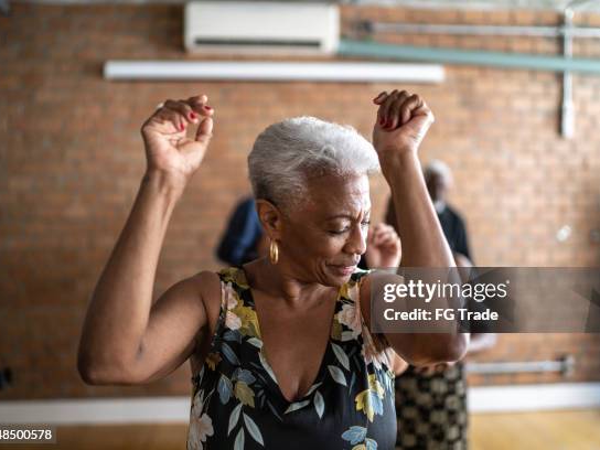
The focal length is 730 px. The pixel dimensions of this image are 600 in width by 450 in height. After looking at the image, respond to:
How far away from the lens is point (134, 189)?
4906 millimetres

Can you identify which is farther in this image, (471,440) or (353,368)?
(471,440)

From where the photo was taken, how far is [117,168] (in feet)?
16.1

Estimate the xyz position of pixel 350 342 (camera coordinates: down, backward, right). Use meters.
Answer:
(0.20, -1.25, 0.09)

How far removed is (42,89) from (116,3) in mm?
761

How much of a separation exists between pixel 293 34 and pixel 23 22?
1.81 metres

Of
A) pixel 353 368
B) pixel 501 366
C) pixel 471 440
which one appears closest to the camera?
pixel 353 368

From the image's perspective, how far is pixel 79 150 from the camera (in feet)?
16.2

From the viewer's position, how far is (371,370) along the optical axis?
124 cm

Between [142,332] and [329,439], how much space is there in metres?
0.34

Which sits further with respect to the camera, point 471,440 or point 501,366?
point 501,366

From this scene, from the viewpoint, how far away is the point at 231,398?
1192 mm

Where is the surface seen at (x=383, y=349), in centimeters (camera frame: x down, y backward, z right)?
(22, -127, 15)

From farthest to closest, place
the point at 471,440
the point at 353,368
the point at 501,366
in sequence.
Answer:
1. the point at 501,366
2. the point at 471,440
3. the point at 353,368

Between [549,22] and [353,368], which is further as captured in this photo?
[549,22]

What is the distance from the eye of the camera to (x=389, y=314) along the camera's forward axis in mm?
1229

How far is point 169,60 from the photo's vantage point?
16.2 feet

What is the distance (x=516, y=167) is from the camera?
16.9ft

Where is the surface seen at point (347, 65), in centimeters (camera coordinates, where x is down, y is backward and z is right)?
(-108, -495, 33)

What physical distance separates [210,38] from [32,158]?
4.73 feet

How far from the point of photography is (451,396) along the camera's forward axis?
2.19 meters

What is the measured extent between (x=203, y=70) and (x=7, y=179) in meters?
1.51

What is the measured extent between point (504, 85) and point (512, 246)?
114 centimetres
